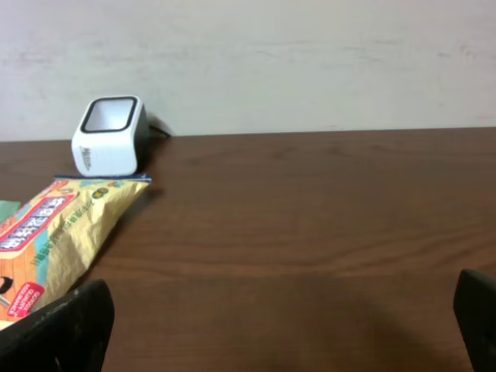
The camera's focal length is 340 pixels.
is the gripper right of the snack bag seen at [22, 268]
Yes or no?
Yes
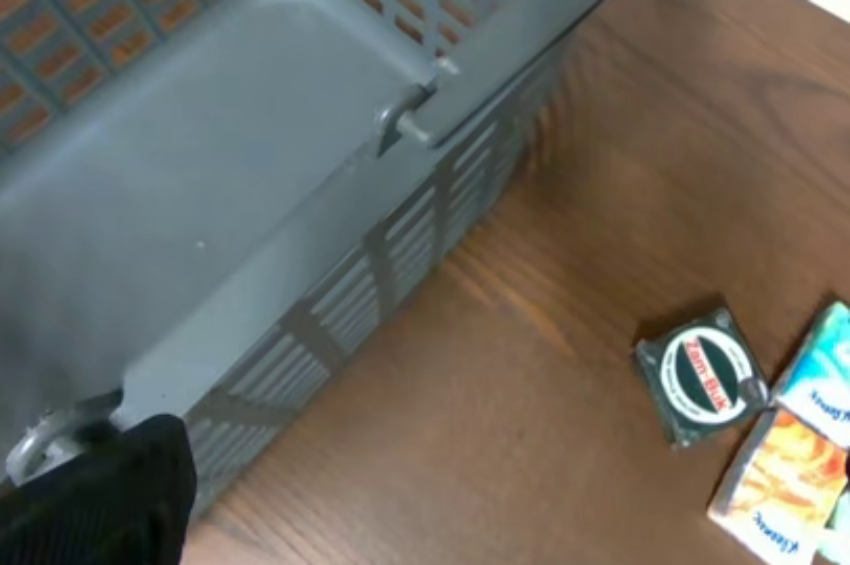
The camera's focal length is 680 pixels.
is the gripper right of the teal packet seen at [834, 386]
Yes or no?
No
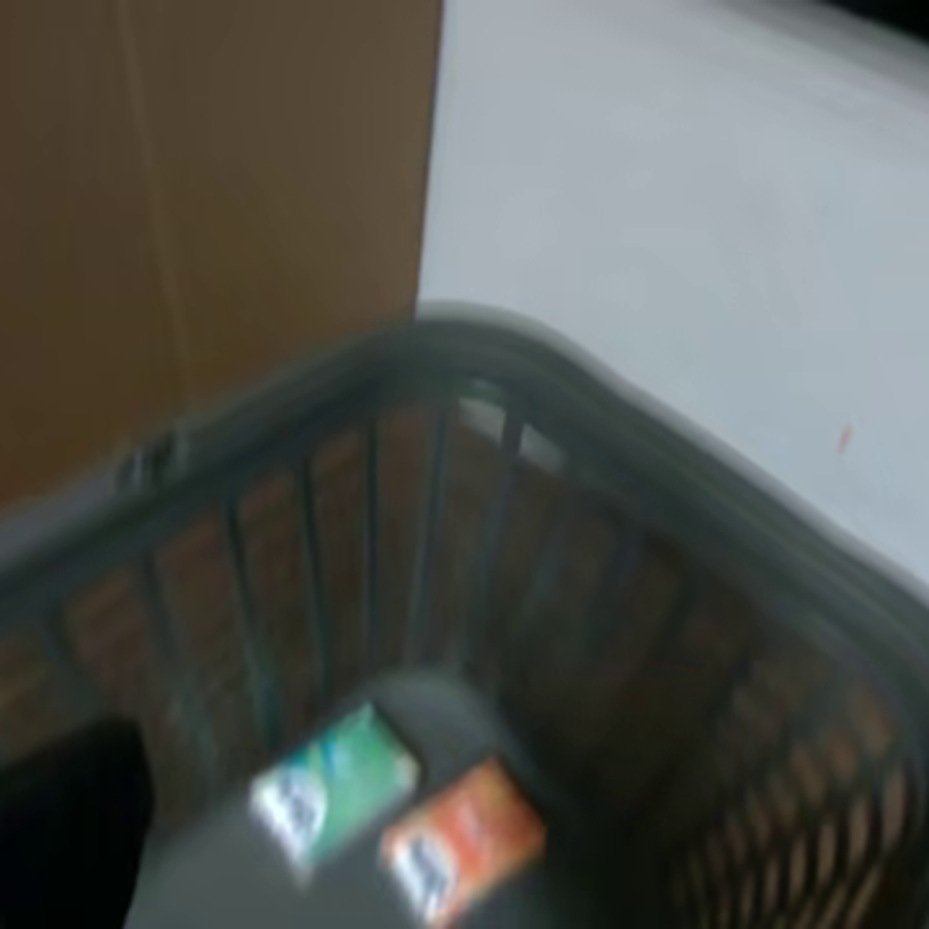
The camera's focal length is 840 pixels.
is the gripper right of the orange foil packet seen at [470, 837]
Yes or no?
Yes
